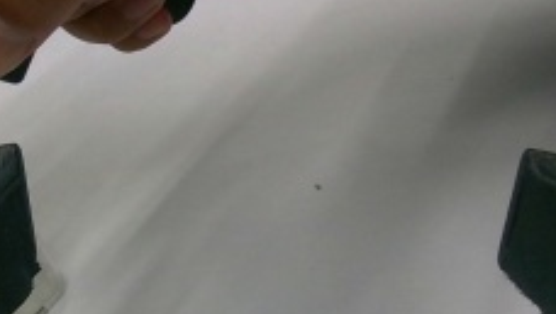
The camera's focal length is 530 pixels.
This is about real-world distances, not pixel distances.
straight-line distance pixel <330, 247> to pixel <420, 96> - 10.1 cm
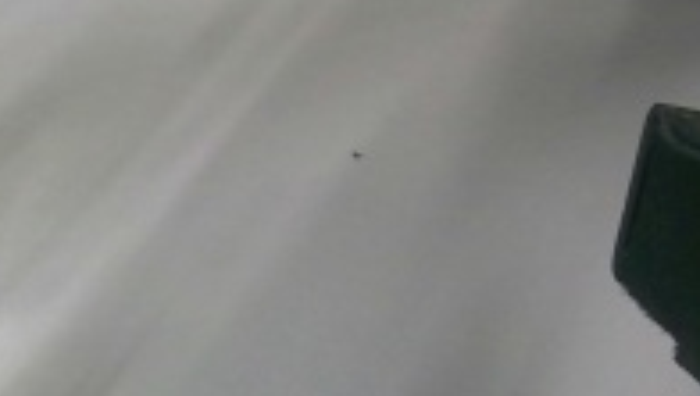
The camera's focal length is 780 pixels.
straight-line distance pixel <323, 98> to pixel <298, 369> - 9.2 cm
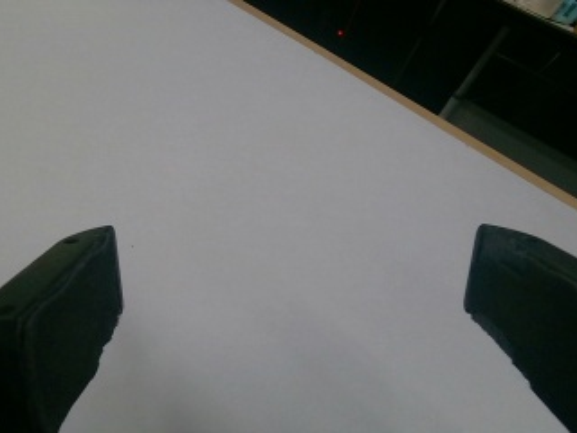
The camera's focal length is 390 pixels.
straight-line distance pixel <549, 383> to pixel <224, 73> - 32.2 cm
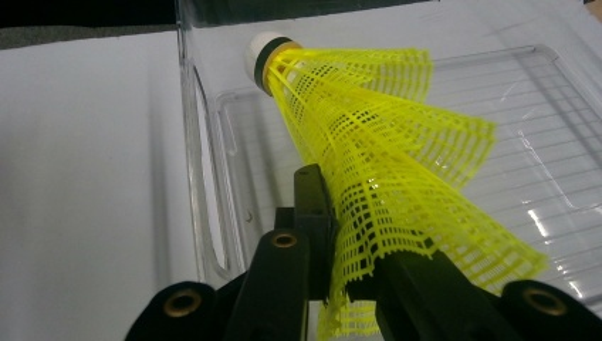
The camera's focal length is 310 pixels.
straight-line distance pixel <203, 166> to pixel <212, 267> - 5.6 cm
